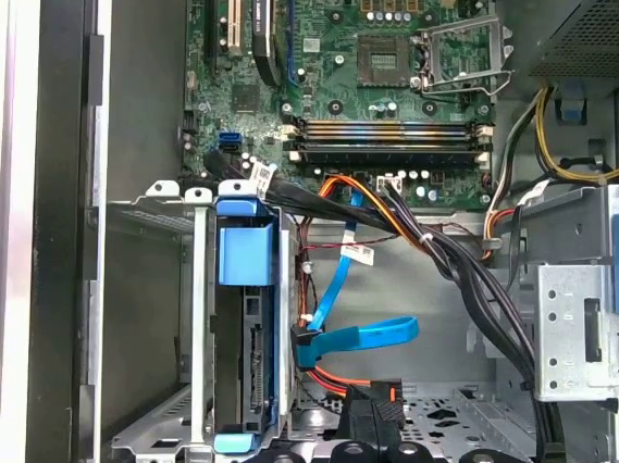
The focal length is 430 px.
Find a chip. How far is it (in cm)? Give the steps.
Location: (383, 54)
Endpoints: (357, 61), (408, 61)
Apparent span = 408 - 357 = 51 px
Physical span: about 4.1 cm
Distance = focal length * physical span / apparent span = 430 * 4.1 / 51 = 34.6 cm
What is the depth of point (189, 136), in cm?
32.9
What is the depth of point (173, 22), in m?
0.315
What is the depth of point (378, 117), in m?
0.342
